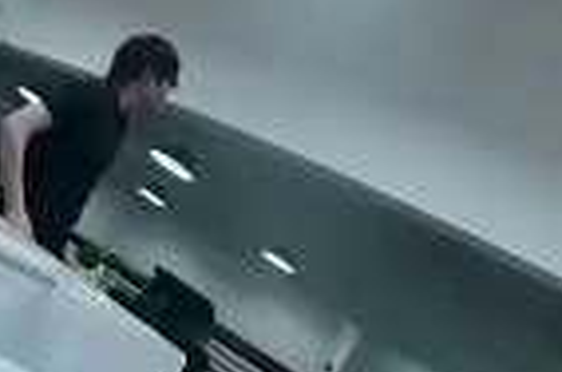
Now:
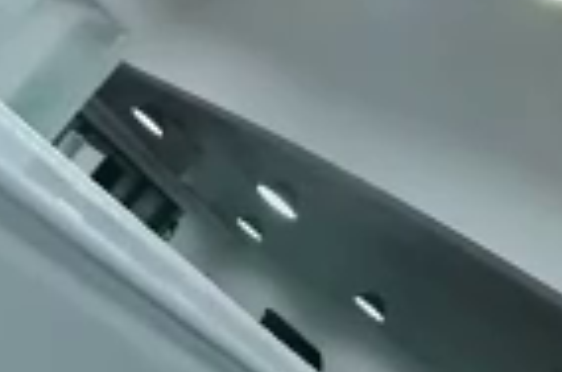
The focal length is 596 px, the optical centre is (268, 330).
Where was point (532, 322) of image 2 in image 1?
[431, 254]
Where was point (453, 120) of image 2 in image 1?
[330, 66]
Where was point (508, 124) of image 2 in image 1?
[383, 65]
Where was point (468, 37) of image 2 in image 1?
out of view
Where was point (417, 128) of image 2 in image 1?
[296, 78]
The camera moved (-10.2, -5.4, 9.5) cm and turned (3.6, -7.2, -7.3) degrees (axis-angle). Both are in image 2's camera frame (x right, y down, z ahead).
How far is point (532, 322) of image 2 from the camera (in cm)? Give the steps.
Match in image 1: (431, 254)
Lens distortion: too large to triangulate
Depth by eye: about 425.6 cm
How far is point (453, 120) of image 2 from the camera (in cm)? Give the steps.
Match in image 1: (330, 66)
Lens distortion: too large to triangulate
Depth by eye: about 350.5 cm
